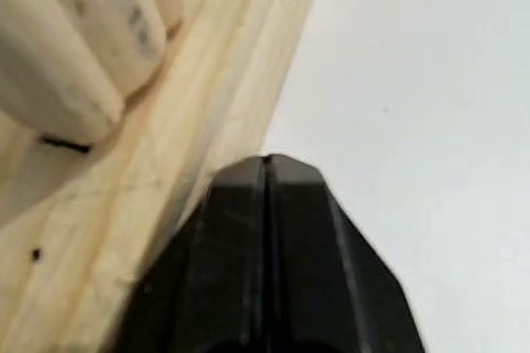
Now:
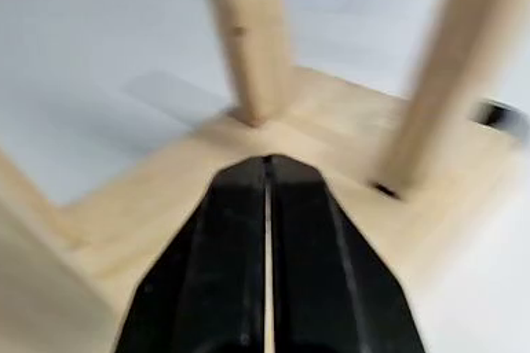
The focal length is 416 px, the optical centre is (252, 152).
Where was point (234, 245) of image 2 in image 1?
on the gripper
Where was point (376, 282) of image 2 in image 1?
on the gripper
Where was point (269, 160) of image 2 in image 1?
on the gripper
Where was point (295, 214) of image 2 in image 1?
on the gripper
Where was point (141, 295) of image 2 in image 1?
on the gripper
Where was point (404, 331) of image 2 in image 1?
on the gripper
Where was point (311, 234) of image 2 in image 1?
on the gripper
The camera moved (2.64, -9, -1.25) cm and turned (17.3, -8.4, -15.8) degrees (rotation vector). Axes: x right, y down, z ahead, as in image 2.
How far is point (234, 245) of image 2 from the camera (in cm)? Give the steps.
In image 1: it moves with the camera, so can't triangulate
Depth: about 6.6 cm
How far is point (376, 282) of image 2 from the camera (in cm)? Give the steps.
In image 1: it moves with the camera, so can't triangulate
Depth: about 6.2 cm
